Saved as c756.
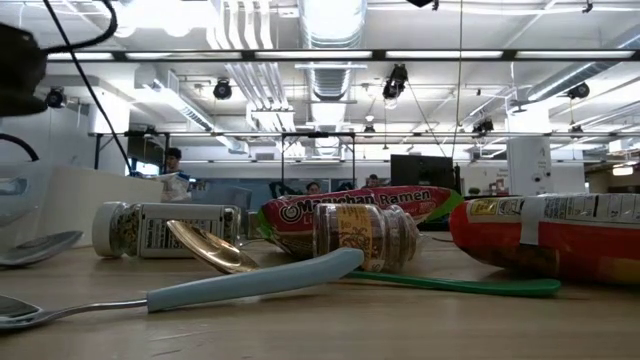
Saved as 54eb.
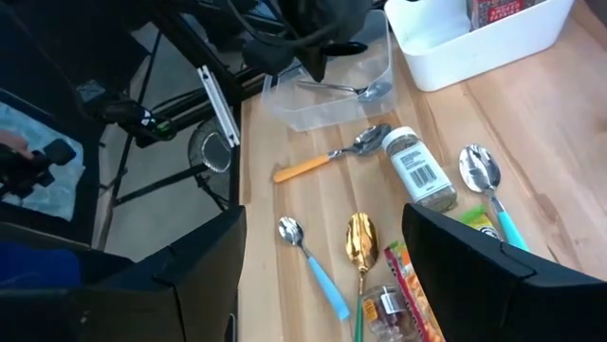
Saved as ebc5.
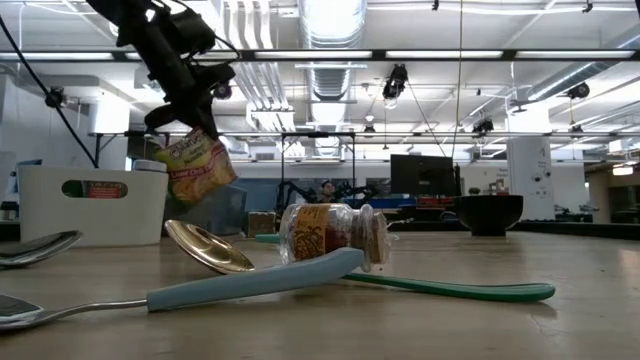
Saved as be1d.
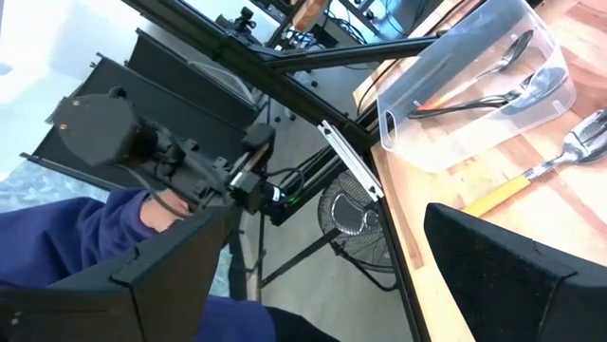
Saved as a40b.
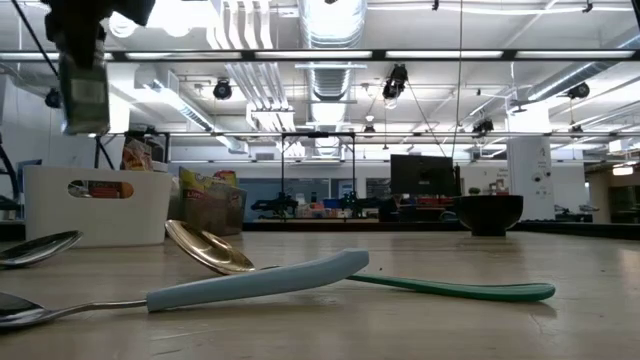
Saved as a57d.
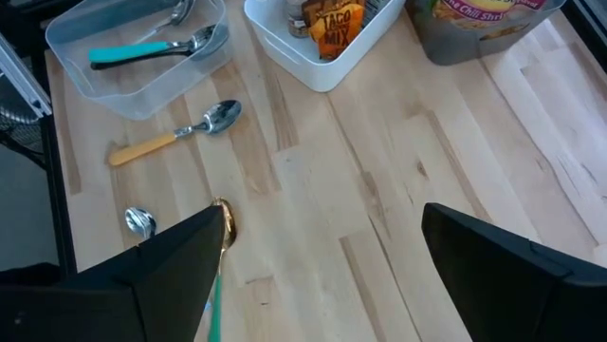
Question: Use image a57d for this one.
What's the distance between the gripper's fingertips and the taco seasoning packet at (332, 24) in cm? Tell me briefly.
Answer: roughly 31cm

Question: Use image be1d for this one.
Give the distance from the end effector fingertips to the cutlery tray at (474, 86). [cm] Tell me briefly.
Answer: 40cm away.

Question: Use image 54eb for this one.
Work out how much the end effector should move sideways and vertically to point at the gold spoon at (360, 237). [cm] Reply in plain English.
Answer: Needs 6cm to the right and 14cm down to point at the gold spoon at (360, 237).

